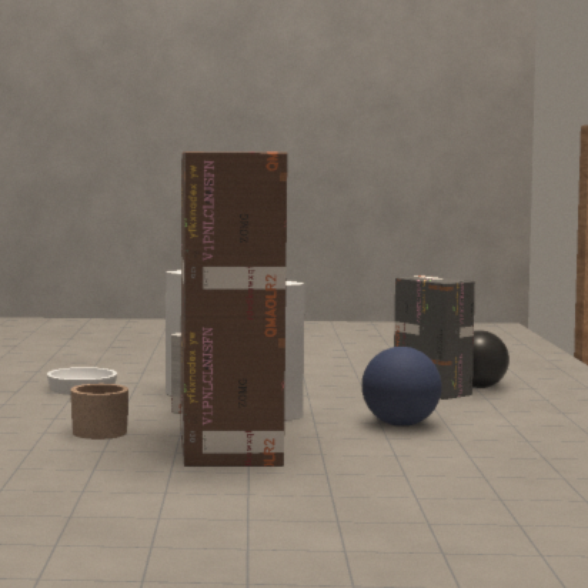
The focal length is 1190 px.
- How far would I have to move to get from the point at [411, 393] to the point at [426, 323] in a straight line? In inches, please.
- Roughly 6.6 inches.
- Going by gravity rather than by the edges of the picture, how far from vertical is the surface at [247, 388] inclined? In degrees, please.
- Roughly 0 deg.
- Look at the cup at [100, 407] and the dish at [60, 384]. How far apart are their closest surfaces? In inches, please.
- Roughly 5.1 inches.
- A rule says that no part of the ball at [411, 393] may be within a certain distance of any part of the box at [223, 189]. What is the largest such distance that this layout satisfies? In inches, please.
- Roughly 3.2 inches.
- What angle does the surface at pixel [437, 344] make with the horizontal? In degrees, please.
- Roughly 90 deg.
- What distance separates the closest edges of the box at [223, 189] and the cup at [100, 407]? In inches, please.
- Roughly 1.7 inches.
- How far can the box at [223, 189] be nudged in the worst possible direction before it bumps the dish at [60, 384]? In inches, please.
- Roughly 6.1 inches.
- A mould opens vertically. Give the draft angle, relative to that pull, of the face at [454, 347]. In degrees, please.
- Roughly 0 deg.
